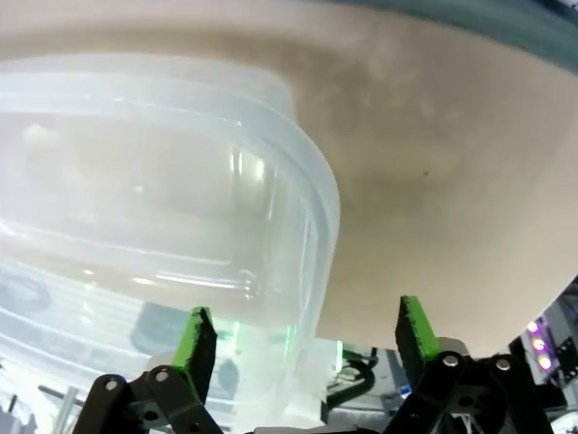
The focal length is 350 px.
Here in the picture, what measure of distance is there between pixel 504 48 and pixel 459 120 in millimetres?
48

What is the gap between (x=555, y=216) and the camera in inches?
7.78

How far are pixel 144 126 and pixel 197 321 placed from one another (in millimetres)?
120

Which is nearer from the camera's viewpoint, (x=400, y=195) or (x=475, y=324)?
(x=400, y=195)

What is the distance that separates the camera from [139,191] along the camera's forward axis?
0.713 feet

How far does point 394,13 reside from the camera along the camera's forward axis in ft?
0.459

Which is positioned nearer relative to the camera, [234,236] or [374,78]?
[374,78]

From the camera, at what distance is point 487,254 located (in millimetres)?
224

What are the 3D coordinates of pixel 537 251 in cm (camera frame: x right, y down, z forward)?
(18.9, 2.5, 21.8)

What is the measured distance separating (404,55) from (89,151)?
0.196m

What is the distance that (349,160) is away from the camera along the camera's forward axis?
0.192 meters

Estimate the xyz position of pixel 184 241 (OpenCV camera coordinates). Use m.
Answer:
(-0.074, 0.017, 0.241)

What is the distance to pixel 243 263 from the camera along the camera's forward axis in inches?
9.83

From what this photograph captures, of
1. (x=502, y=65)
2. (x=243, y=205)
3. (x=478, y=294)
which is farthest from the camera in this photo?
(x=478, y=294)

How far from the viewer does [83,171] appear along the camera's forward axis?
21.1 centimetres

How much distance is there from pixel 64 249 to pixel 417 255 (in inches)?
11.42

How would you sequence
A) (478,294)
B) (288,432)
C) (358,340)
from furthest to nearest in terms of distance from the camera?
(358,340) → (478,294) → (288,432)

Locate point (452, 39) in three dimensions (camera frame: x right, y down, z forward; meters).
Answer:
(0.079, -0.088, 0.143)

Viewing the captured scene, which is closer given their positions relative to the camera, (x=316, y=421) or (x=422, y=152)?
(x=422, y=152)

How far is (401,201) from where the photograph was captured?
0.675 ft

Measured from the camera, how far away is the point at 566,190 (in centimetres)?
18.4

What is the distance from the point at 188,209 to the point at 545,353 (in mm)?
1788

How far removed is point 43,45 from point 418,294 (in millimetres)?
316
